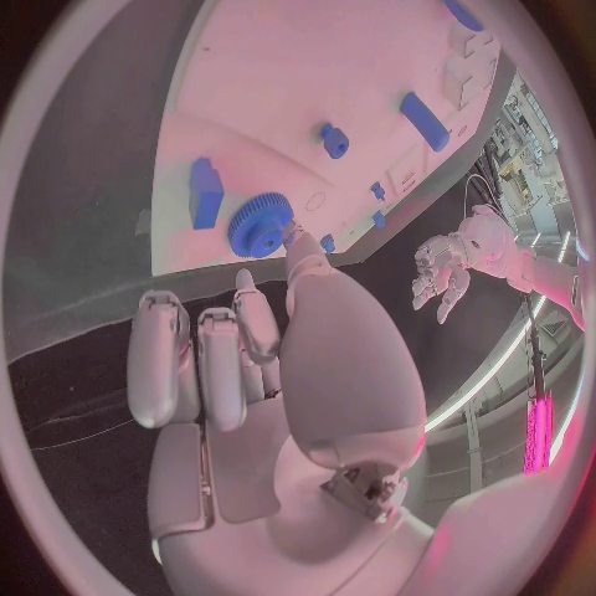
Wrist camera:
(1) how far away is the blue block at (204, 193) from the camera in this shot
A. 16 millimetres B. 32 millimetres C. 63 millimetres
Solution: C. 63 millimetres
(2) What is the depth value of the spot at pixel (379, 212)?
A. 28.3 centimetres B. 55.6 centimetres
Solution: A. 28.3 centimetres
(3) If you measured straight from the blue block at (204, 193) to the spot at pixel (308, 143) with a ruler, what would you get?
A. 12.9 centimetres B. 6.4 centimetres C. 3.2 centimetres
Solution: B. 6.4 centimetres
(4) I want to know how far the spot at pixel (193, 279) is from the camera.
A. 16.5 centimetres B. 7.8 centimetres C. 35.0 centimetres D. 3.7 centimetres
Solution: A. 16.5 centimetres
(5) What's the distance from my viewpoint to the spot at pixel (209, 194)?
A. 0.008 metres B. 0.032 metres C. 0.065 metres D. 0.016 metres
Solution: C. 0.065 metres
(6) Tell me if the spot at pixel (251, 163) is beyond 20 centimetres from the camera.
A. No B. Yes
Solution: A. No
